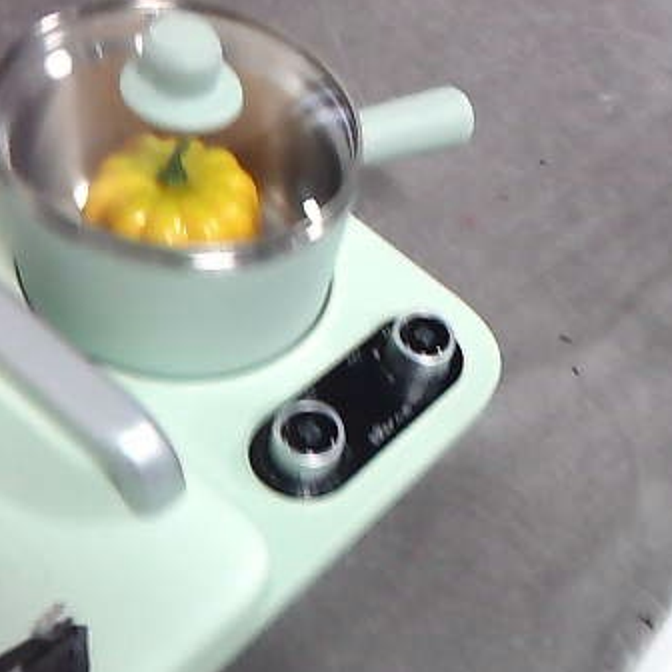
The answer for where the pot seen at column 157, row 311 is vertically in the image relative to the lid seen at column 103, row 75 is down.
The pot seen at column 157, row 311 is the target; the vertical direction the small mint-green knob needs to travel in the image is down.
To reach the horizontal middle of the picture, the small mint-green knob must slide right.
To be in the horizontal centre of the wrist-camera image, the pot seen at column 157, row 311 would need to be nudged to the right.
